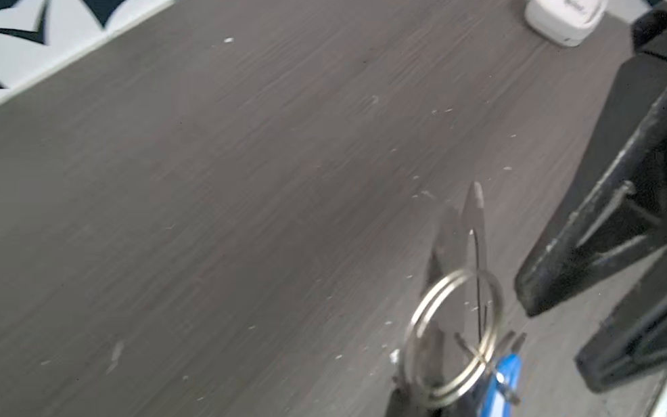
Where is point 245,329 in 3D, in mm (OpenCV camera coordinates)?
(-72, 98, 445)

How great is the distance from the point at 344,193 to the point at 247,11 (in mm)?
303

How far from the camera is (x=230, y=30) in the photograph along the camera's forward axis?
619 mm

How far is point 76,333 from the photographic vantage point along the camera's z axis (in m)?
0.468

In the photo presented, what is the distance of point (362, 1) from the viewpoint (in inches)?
24.29

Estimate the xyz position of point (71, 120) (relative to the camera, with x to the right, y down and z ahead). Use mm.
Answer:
(-288, -98, 580)

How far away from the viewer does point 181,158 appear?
537mm

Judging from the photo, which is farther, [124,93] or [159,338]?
[124,93]

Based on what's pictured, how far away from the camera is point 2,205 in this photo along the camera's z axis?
21.25 inches

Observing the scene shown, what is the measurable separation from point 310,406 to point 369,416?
0.051 m

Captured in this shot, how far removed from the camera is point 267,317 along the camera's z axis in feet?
1.465

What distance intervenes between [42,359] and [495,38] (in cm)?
56.9

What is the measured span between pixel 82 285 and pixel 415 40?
43.8 cm

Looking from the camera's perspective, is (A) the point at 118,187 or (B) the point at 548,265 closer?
(B) the point at 548,265

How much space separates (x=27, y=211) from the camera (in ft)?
1.746

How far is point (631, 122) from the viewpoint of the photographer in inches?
4.56

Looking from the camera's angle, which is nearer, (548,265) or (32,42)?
(548,265)

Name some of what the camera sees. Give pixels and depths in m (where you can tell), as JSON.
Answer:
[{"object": "keyring", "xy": [452, 332]}, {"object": "white square clock", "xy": [565, 5], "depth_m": 0.520}]
